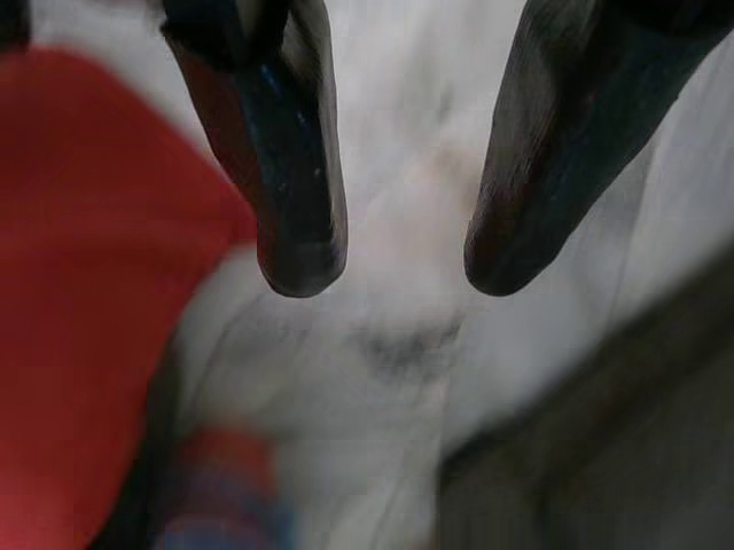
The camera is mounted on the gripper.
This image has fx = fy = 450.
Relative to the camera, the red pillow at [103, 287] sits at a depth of 349mm.
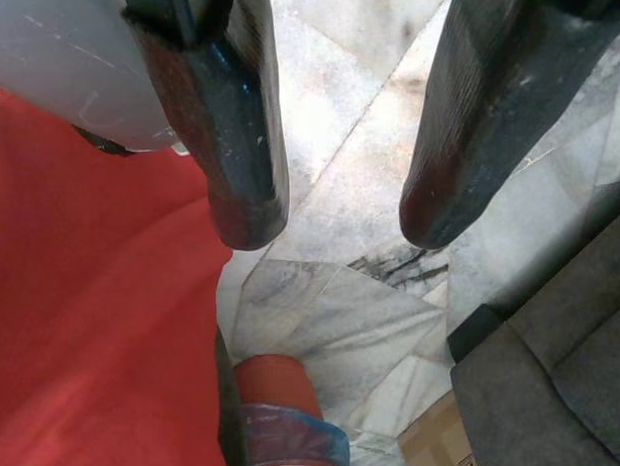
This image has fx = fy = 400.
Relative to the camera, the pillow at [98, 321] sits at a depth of 317mm.
